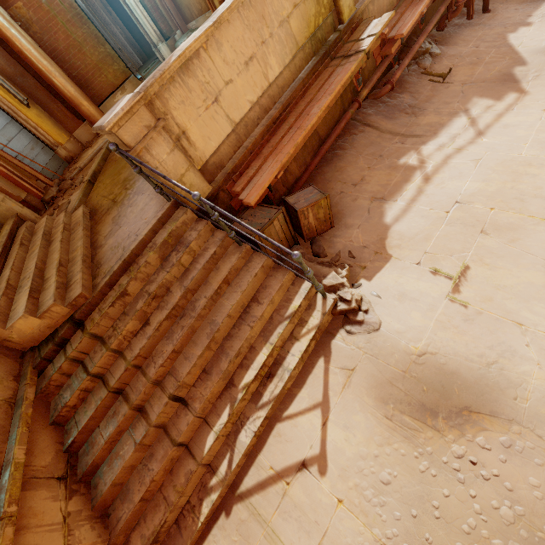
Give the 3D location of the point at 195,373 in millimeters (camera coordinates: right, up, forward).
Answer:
(-959, -1256, 3393)

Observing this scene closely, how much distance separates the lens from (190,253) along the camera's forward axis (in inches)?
151

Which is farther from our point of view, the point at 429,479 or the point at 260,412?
the point at 260,412

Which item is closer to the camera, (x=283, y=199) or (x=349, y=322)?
(x=349, y=322)

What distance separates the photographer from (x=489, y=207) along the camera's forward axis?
3953 mm

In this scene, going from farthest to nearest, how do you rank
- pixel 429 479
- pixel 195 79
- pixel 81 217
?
pixel 81 217
pixel 195 79
pixel 429 479

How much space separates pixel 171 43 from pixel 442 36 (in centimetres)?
878

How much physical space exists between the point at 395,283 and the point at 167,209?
3382 millimetres

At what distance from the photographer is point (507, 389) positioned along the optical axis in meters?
2.67

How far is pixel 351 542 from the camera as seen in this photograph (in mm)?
2396

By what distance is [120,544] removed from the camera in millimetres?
2951

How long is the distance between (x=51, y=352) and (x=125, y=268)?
1.36 m

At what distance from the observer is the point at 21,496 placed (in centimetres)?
256

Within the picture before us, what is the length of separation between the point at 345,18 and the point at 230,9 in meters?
2.75

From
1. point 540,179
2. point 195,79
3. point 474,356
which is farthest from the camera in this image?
point 540,179

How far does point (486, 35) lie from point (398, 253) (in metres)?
7.75

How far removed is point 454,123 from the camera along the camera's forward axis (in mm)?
5500

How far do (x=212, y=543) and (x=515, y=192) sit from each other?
5866mm

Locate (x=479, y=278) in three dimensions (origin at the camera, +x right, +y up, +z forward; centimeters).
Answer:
(260, -7, 343)

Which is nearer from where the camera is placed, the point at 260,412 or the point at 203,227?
the point at 260,412

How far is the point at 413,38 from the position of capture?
6945 millimetres

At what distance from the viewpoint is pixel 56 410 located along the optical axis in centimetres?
327

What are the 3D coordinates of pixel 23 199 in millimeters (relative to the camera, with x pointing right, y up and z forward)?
(-5949, 1739, 6508)
